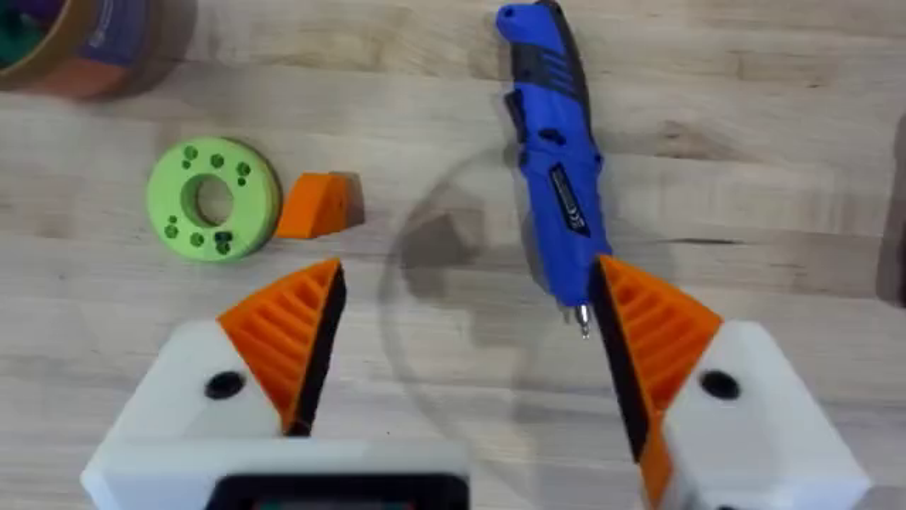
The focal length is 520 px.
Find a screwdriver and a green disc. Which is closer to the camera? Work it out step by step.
Screwdriver: at (557, 162), depth ≈ 33.3 cm
Green disc: at (213, 199), depth ≈ 38.1 cm
Comparison: 33.3 < 38.1
Answer: screwdriver
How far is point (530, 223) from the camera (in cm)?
37.8
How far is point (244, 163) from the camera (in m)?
0.361
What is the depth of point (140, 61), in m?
0.359
